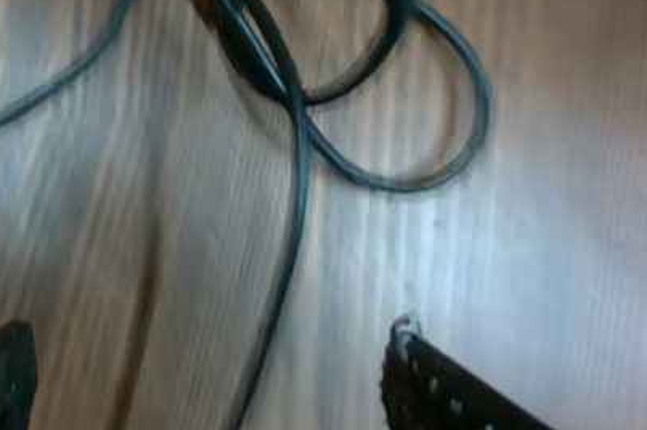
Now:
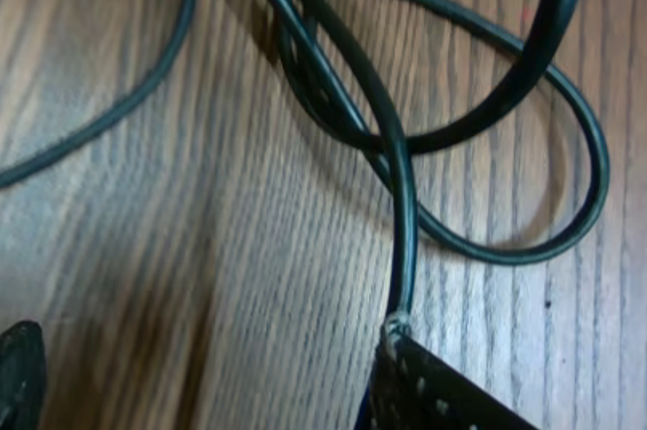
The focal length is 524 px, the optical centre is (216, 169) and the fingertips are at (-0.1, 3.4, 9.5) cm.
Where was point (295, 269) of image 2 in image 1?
[228, 200]
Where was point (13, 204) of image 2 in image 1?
out of view
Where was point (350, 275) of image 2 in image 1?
[274, 203]
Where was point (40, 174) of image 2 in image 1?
[9, 124]
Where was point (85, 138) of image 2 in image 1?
[47, 94]
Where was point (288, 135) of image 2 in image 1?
[222, 88]
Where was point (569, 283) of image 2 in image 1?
[454, 205]
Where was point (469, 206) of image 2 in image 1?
[375, 144]
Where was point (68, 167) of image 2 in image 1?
[33, 119]
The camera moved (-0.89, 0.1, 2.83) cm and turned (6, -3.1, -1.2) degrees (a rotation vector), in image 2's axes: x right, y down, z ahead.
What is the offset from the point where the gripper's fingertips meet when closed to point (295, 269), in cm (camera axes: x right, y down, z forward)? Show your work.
Match in image 1: (228, 200)
Lens distortion: small
Without the rotation = (228, 200) rotated by (-6, 3.1, 1.2) degrees = (256, 256)
Parallax in x = 256 - 295 = -39 px
Pixels from centre = 256 - 216 = 40 px
Depth = (focal length × move right - pixels from centre × move ahead) / parallax = (524 × (-0.89) - 40 × 2.83) / (-39) = (-466.36 - 113.2) / (-39) = -579.56 / (-39) = 14.9 cm
Right of the camera = (x - centre x) × depth / focal length = (295 - 216) × 14.9 / 524 = 2.2 cm
Down from the camera = (y - centre y) × depth / focal length = (269 - 169) × 14.9 / 524 = 2.8 cm
From the fingertips = (right, down, depth) - fingertips = (2.2, 2.8, 14.9) - (-0.1, 3.4, 9.5) = (2.3, -0.6, 5.4) cm
Between the fingers? no
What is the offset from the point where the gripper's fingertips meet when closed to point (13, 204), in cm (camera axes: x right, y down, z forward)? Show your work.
Match in image 1: out of view, so can't triangulate
Depth by eye ≈ 14.1 cm
Right of the camera = (x - centre x) × depth / focal length = (13 - 216) × 14.1 / 524 = -5.5 cm
Down from the camera = (y - centre y) × depth / focal length = (204 - 169) × 14.1 / 524 = 0.9 cm
From the fingertips = (right, down, depth) - fingertips = (-5.5, 0.9, 14.1) - (-0.1, 3.4, 9.5) = (-5.4, -2.5, 4.6) cm
Between the fingers? no
